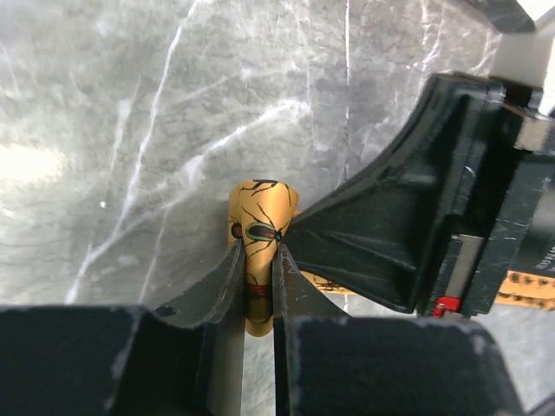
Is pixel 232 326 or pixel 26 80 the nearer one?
pixel 232 326

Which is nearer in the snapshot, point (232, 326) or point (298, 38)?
point (232, 326)

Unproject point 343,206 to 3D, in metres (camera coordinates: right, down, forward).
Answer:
(0.031, -0.002, 0.156)

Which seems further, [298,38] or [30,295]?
[298,38]

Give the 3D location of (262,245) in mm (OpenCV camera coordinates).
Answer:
(-5, 13, 129)

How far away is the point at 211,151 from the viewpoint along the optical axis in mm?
187

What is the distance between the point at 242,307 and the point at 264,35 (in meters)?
0.165

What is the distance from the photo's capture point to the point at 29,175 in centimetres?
14.3

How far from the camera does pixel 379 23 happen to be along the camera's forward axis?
0.259 metres

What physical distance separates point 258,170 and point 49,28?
0.389 ft

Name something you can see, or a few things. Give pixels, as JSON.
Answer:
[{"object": "tie", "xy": [261, 201]}]

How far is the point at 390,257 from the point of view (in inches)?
5.97

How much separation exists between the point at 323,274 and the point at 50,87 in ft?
0.499

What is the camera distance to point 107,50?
15.8 centimetres

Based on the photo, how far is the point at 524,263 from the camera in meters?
0.130

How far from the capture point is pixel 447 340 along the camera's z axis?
0.106ft

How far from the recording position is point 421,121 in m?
0.133

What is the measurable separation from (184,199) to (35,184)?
0.065m
